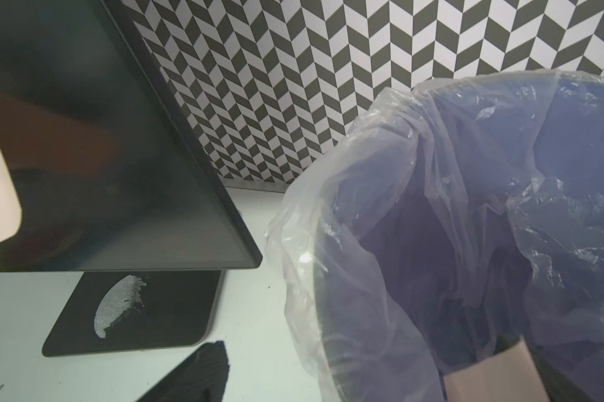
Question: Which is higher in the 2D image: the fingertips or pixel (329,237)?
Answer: pixel (329,237)

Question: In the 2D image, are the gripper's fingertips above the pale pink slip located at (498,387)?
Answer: yes

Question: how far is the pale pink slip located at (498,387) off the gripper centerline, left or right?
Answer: right 3.4 cm

